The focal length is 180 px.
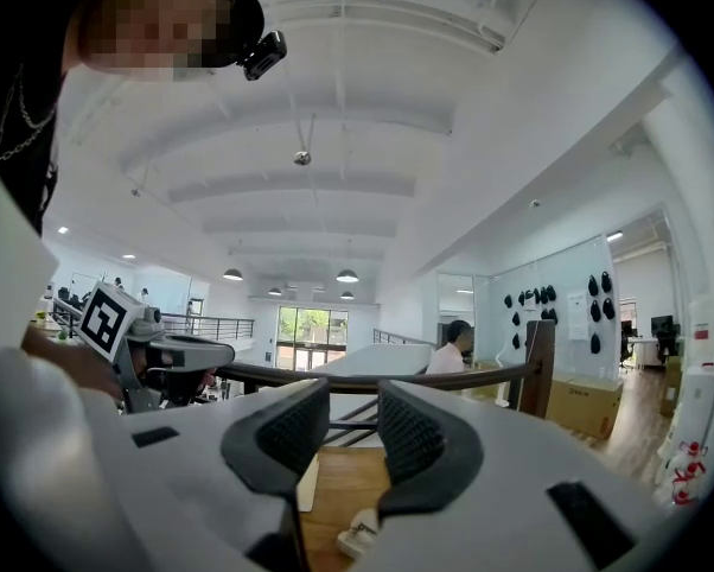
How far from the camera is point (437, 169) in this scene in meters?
2.100

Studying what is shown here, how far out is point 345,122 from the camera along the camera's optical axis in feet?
5.584

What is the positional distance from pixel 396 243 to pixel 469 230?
2760 mm

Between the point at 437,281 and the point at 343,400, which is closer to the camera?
the point at 343,400

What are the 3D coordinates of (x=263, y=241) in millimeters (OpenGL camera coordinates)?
(-2654, 1274, -4718)

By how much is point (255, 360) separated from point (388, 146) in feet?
23.035

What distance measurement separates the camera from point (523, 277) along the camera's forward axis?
2480 mm

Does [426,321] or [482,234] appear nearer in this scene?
[482,234]

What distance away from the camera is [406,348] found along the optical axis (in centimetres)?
214.8

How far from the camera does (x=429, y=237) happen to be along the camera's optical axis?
237.7 centimetres

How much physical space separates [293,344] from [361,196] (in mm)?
4868

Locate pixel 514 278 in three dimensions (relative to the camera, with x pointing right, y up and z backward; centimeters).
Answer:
(291.3, 15.3, -269.9)

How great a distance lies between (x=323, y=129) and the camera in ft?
6.325

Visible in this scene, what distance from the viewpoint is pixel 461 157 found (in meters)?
1.505

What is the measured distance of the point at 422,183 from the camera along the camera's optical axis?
2.629m

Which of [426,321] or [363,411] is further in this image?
[426,321]

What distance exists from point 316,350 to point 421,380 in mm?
5386
